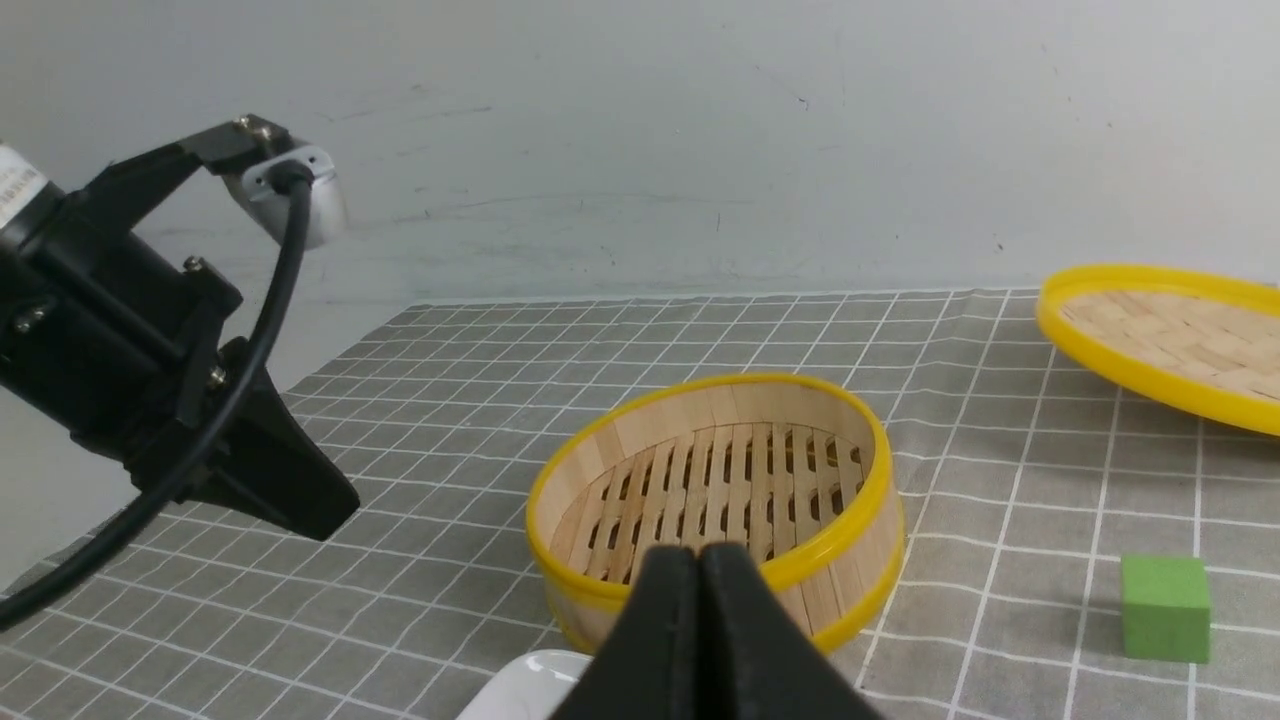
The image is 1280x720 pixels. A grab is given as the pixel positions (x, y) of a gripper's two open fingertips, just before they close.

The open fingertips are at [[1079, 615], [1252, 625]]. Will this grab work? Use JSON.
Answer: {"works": true}

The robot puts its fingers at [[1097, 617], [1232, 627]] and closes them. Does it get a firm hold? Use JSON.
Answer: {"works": true}

